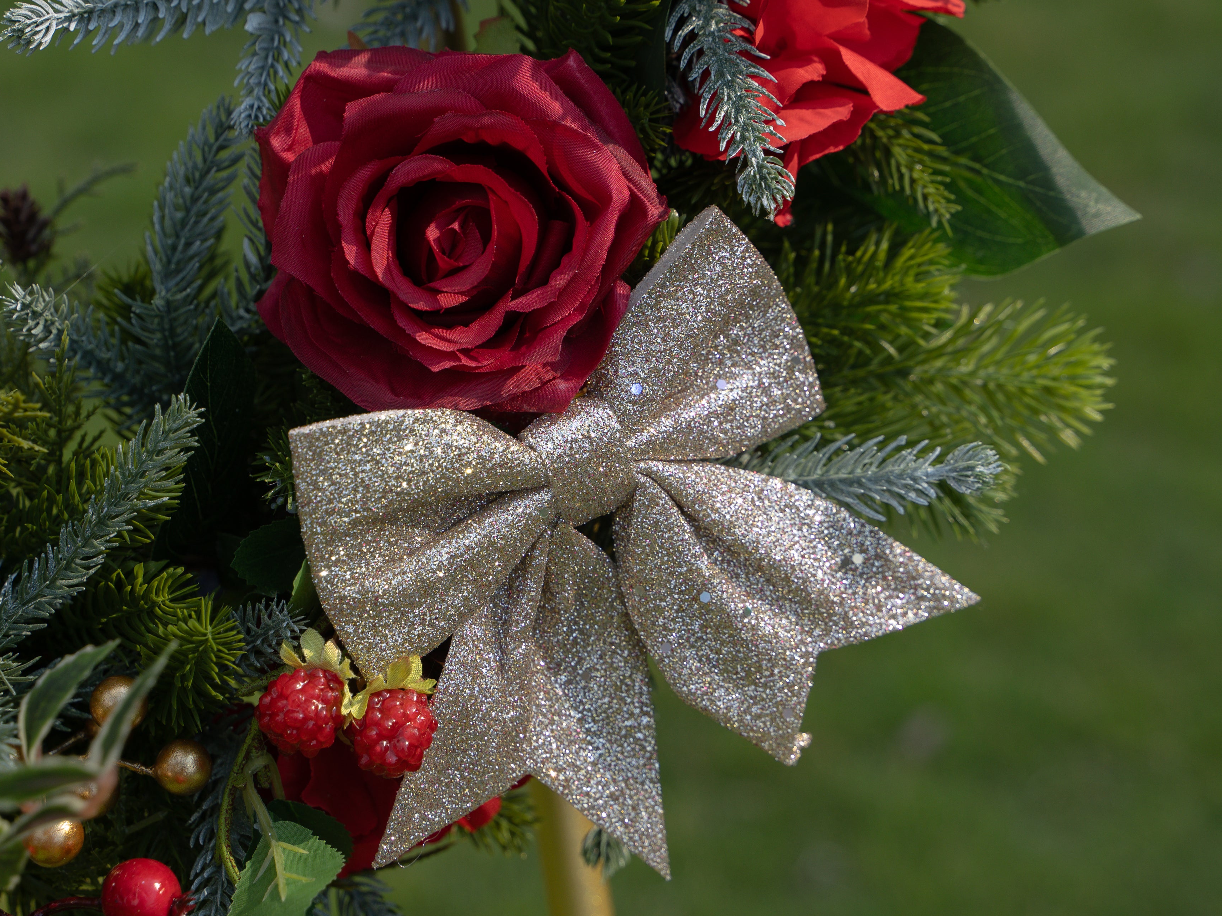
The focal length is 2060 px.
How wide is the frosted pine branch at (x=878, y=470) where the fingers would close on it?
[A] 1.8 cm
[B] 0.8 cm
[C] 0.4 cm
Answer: A
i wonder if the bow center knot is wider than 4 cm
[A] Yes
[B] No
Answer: B
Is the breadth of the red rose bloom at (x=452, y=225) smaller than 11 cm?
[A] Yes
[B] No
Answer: A
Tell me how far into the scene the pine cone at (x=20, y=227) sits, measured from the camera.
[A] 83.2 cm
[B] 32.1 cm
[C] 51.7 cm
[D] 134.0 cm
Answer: C
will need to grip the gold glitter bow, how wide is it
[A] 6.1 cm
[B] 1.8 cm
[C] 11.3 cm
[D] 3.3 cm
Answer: C
